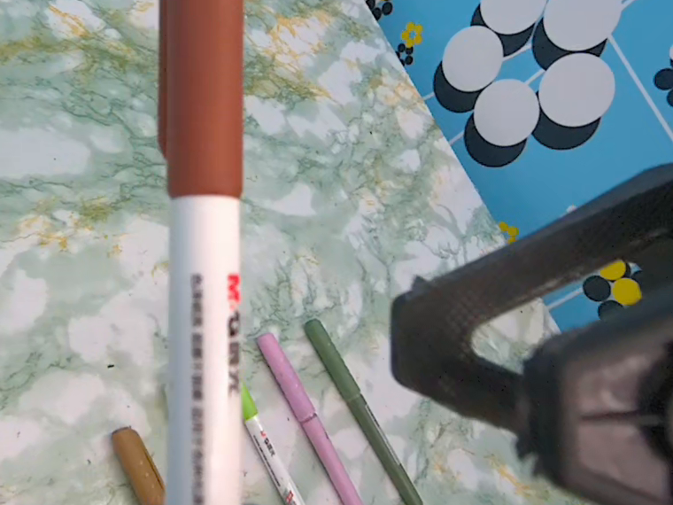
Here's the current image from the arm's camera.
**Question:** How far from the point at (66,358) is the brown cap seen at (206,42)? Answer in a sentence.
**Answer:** A string stretched from the brown cap seen at (206,42) to the point at (66,358) would measure 27.9 cm.

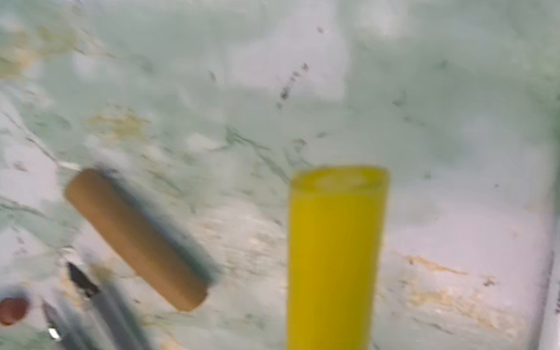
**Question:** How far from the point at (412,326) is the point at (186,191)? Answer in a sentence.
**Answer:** A string stretched from the point at (186,191) to the point at (412,326) would measure 8.3 cm.

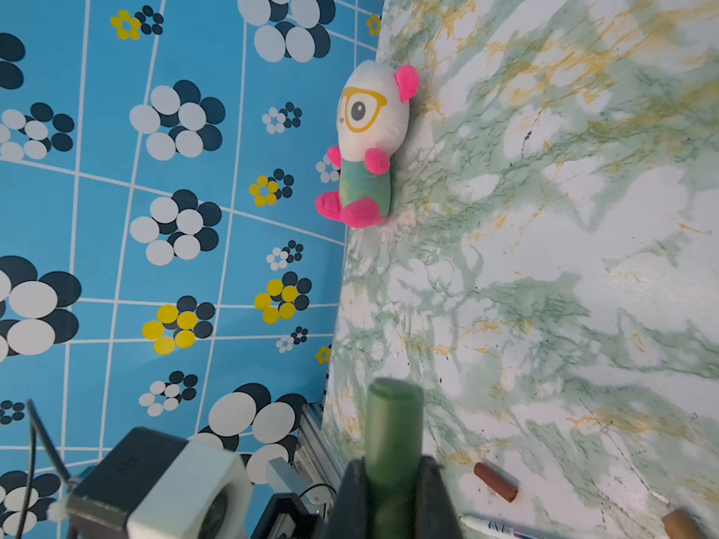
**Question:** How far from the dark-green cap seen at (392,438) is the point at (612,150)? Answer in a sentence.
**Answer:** A string stretched from the point at (612,150) to the dark-green cap seen at (392,438) would measure 26.7 cm.

